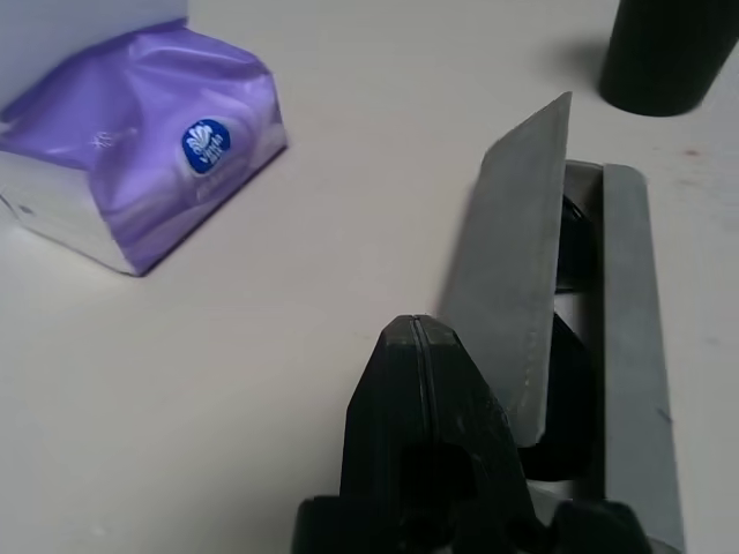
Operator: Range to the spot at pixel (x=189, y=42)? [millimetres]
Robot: 216mm
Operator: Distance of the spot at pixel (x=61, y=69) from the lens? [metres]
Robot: 0.183m
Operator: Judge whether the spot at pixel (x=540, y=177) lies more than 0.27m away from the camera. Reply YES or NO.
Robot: NO
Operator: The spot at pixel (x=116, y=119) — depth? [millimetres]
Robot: 185mm
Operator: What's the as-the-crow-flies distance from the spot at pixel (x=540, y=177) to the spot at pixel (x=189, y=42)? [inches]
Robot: 7.1in
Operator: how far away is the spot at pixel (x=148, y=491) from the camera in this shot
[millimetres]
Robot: 140mm
